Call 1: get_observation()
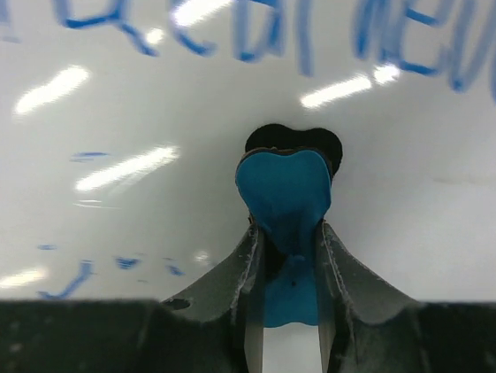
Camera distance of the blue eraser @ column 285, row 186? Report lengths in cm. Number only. 13.2
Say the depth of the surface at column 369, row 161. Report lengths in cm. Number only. 15.0
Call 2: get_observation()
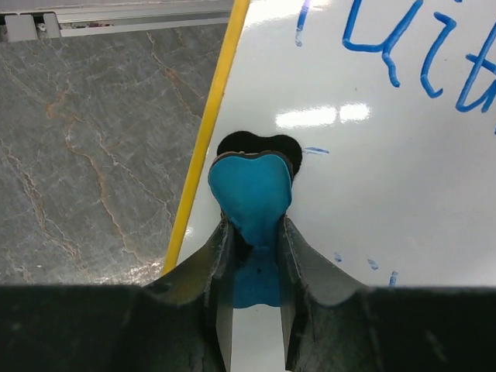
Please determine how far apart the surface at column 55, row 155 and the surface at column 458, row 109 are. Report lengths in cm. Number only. 25.9
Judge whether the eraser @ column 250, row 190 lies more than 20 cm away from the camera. Nope
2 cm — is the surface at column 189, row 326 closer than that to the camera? Nope
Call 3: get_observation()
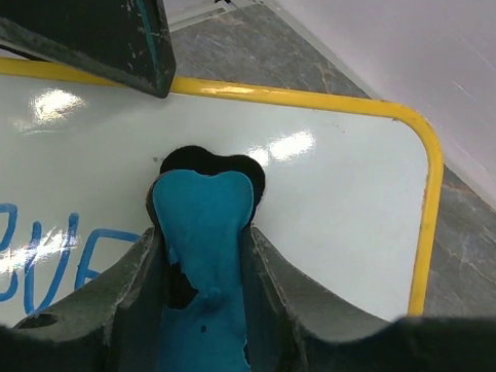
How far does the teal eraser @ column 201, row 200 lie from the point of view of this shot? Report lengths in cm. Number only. 13.6
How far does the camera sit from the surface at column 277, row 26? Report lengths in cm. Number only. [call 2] 13.3
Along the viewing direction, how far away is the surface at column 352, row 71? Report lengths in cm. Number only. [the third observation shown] 50.2
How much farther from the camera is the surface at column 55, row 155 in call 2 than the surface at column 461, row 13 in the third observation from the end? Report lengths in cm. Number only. 11.7
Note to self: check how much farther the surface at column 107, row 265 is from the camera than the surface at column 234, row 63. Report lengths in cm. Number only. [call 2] 9.5
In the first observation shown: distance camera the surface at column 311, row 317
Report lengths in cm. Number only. 14.1
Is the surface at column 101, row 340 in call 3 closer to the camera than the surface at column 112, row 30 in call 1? Yep
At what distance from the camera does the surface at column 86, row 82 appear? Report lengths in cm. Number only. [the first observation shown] 14.6
